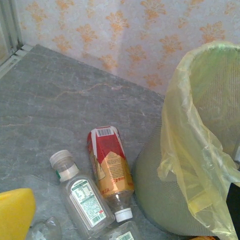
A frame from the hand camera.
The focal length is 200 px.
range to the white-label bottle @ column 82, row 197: 33.4 cm
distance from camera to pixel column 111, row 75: 60.1 cm
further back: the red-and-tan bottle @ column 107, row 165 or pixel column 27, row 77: Pixel column 27, row 77
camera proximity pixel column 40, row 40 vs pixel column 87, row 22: Pixel column 87, row 22
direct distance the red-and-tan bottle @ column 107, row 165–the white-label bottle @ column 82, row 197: 7.1 cm
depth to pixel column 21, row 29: 57.9 cm
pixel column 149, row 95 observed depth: 59.1 cm
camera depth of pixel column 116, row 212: 35.1 cm
